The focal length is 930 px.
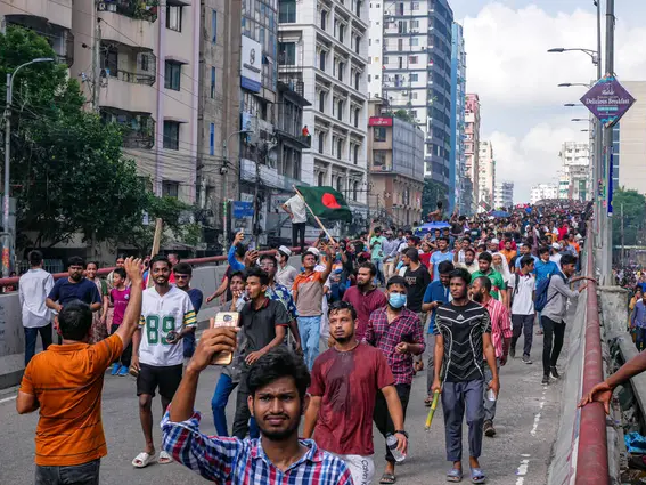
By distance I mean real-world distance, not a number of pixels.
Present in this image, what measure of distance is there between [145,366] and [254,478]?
5.21m

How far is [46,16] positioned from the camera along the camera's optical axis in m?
35.6

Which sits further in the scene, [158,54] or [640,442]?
[158,54]

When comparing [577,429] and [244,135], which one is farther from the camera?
[244,135]

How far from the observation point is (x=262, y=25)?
55173 millimetres

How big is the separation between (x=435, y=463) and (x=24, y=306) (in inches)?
247

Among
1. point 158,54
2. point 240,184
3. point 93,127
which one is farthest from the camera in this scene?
point 240,184

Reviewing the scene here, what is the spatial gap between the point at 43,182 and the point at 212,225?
15146 millimetres

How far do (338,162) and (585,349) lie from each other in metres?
68.2

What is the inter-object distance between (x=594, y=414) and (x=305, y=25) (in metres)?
66.1

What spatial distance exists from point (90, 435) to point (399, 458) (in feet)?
5.77

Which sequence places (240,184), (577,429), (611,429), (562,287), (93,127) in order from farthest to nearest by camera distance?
(240,184)
(93,127)
(562,287)
(611,429)
(577,429)

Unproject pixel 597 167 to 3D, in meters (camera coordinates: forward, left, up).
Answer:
(32.13, -9.48, 2.60)

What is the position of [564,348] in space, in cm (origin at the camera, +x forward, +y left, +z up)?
(1638, -425, -186)

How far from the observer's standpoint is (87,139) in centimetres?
3209

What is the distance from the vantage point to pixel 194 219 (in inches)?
1730

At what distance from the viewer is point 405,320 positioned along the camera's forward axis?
8.00 metres

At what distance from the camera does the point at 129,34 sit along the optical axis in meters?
41.0

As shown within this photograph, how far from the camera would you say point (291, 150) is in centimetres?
6368

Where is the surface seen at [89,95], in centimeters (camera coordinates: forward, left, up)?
(3899, 981, 617)

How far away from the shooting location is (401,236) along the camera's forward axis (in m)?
28.4

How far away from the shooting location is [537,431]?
993 centimetres

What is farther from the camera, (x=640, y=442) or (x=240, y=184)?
(x=240, y=184)
